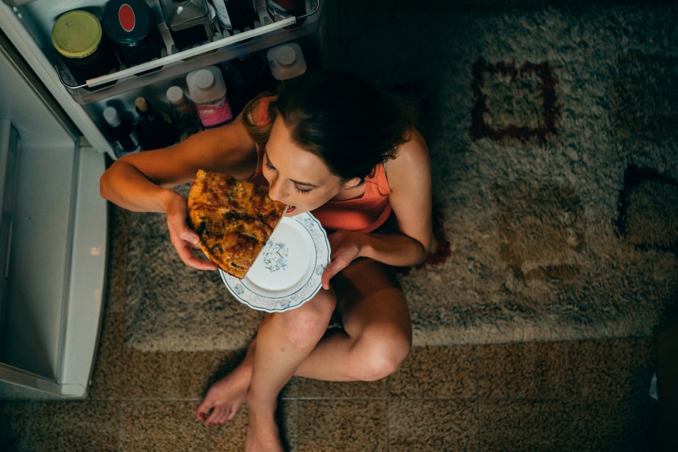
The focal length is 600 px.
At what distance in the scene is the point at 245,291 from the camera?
1296 mm

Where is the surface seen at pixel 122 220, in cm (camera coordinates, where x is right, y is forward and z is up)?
(-64, 175, 2)

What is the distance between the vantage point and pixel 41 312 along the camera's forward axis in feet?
5.17

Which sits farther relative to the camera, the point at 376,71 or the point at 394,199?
the point at 376,71

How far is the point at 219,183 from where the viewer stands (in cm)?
120

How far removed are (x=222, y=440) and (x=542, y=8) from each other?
1637 mm

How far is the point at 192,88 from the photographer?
4.61 feet

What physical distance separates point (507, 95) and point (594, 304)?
0.68m

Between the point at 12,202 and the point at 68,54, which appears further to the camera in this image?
the point at 12,202

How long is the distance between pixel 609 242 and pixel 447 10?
873mm

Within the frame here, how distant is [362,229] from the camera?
146 centimetres

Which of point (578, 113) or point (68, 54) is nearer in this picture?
point (68, 54)

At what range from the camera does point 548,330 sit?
1.71m

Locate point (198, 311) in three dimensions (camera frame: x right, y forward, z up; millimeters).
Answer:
(-403, 1699, -246)

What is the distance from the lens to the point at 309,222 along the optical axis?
1289 millimetres

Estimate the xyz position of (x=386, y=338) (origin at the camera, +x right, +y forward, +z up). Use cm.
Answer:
(11, 141, -27)

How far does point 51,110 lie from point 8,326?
1.91ft

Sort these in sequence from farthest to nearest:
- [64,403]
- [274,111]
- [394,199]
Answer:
[64,403] → [394,199] → [274,111]

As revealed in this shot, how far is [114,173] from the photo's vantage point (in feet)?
4.33

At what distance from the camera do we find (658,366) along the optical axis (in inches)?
65.4

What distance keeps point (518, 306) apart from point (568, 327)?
150 millimetres

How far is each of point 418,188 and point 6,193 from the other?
107cm

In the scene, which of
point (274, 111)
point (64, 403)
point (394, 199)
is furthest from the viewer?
point (64, 403)
